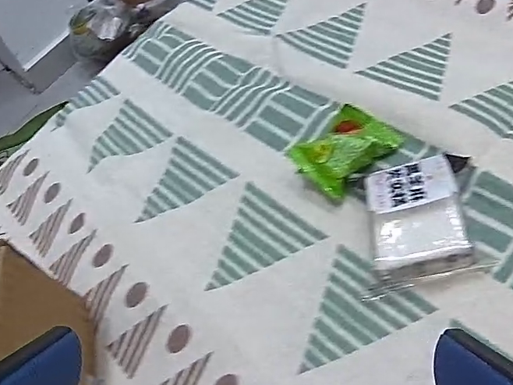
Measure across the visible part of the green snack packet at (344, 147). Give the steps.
Physical size ≈ 5.8 cm
Edges: (309, 179), (375, 119)
Apparent size = √((375 − 309)² + (179 − 119)²) = 89 px
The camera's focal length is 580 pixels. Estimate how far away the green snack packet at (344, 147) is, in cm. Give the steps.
Distance = focal length × physical size / apparent size = 580 × 5.8 / 89 = 37.8 cm
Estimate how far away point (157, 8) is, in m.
1.388
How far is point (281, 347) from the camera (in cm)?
30.7
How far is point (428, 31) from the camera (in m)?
0.417
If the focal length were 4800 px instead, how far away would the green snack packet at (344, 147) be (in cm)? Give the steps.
Distance = focal length × physical size / apparent size = 4800 × 5.8 / 89 = 312.8 cm
